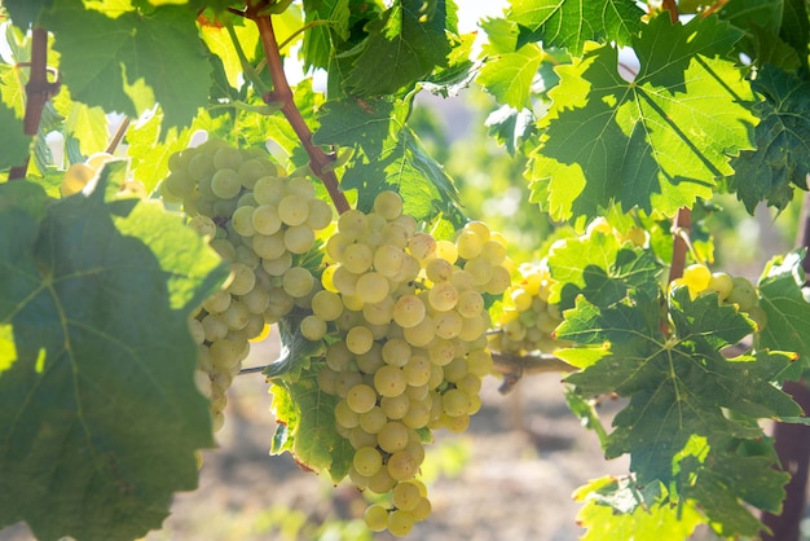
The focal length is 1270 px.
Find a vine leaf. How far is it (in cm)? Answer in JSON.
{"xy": [686, 399], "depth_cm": 77.6}
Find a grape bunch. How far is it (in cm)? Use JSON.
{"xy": [404, 344], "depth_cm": 71.4}
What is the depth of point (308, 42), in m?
0.823
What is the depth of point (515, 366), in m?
0.944
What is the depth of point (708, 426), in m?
0.775
